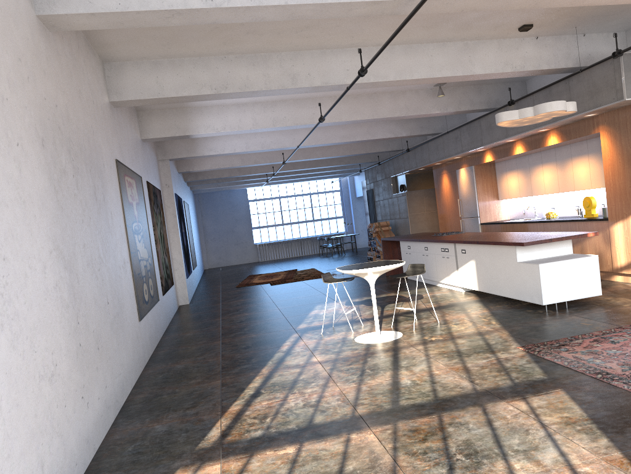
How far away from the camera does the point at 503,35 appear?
8.09m

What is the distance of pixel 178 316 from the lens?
1118 centimetres

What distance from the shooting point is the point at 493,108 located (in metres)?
11.5

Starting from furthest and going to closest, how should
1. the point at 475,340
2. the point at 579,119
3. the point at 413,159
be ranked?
the point at 413,159
the point at 579,119
the point at 475,340

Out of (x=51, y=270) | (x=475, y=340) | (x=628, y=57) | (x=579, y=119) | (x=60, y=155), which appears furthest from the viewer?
(x=579, y=119)

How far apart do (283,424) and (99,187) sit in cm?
326

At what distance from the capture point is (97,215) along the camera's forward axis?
5.52 meters

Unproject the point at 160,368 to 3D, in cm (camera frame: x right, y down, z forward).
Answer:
(-225, 150, 688)

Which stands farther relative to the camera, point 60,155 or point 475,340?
point 475,340

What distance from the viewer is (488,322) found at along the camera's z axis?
7.12m

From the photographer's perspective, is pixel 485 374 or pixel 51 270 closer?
pixel 51 270

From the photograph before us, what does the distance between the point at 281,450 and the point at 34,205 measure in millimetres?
2389

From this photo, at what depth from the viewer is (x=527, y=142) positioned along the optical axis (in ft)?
35.5

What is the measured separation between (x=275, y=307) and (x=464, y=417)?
281 inches

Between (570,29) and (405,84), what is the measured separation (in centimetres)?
261

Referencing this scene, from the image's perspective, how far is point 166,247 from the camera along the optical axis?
11.8 m

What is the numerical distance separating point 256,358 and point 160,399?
148 centimetres

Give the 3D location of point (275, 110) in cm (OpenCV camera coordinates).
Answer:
(-122, -264, 1045)

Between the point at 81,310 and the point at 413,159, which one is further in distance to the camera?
the point at 413,159

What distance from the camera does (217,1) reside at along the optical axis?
4579mm

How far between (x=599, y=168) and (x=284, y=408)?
25.0 feet

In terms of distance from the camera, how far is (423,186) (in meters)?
17.0

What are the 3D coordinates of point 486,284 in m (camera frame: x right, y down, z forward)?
(2.37, 0.56, 8.75)
